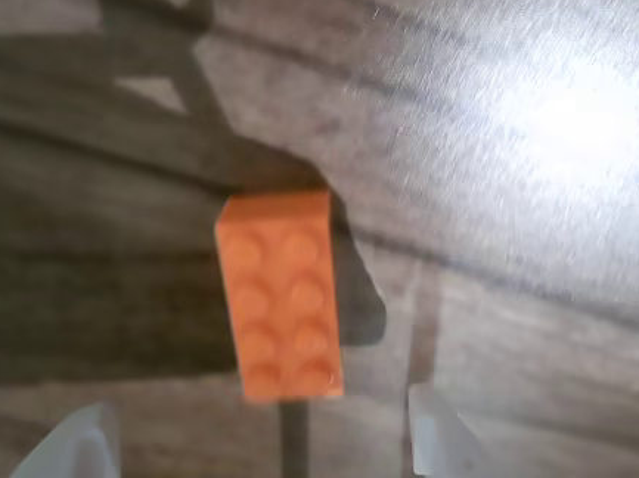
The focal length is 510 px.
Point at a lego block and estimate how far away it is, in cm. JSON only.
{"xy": [273, 238], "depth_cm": 9.1}
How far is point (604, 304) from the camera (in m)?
0.11
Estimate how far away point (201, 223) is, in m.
0.10
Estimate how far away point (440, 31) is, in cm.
9.2
